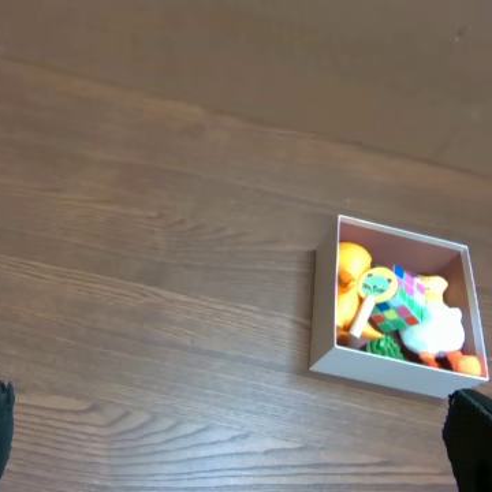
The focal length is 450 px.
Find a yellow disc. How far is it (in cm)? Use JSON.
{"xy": [377, 280], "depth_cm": 56.8}
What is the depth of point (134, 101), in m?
0.772
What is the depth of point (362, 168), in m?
0.788
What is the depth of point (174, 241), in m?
0.639
